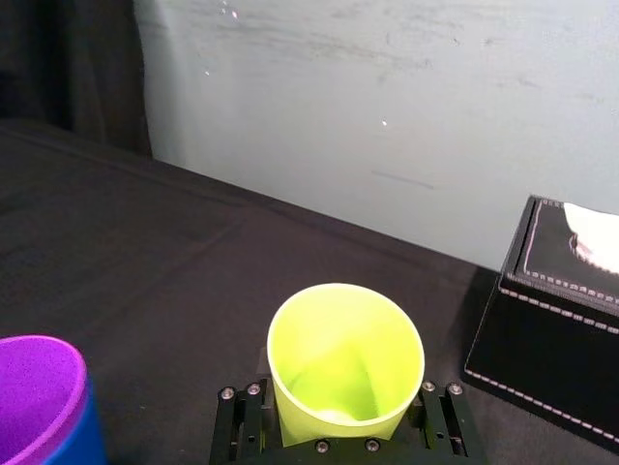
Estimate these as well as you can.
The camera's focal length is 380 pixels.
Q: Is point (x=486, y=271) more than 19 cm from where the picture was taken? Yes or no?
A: yes
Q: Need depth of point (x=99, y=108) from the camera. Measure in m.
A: 0.779 m
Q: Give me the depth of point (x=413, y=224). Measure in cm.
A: 68.4 cm
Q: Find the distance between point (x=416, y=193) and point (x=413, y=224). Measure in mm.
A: 61 mm
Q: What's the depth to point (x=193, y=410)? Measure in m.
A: 0.237 m
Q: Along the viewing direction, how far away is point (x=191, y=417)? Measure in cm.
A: 23.4 cm
